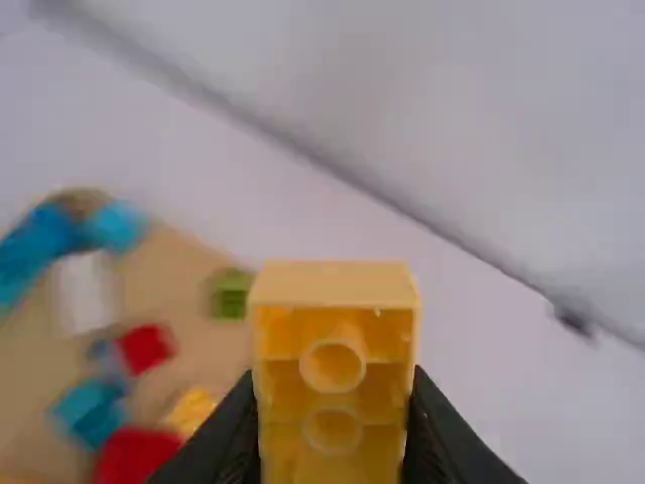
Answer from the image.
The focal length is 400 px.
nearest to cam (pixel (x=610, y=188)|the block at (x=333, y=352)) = block at (x=333, y=352)
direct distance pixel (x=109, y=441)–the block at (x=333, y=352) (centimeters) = 27.8
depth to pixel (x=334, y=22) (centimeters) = 35.9
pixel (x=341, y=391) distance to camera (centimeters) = 7.3
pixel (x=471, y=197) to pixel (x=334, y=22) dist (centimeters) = 25.2
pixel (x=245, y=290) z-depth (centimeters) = 35.3
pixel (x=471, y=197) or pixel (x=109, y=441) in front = pixel (x=109, y=441)
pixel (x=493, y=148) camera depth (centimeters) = 41.4
